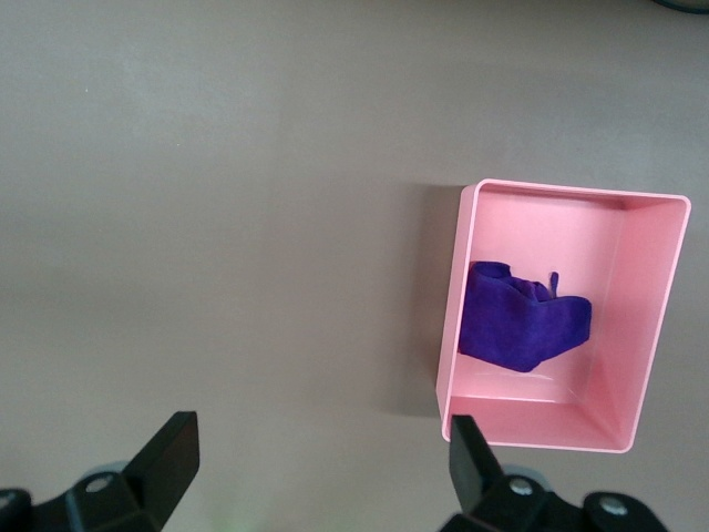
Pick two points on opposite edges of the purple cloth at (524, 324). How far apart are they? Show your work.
Real size ≈ 12.5 cm
Opposite edges: (516, 370), (533, 281)
Size in pixels = √((533 - 516)² + (370 - 281)²) = 91 px
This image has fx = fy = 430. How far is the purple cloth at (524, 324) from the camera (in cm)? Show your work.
Distance = focal length · real size / size in pixels = 430 · 12.5 / 91 = 59.1 cm
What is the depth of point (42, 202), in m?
0.56
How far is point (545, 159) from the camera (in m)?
0.55
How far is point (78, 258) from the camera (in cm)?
58.1
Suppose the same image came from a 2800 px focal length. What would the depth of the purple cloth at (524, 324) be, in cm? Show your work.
Distance = focal length · real size / size in pixels = 2800 · 12.5 / 91 = 384.6 cm
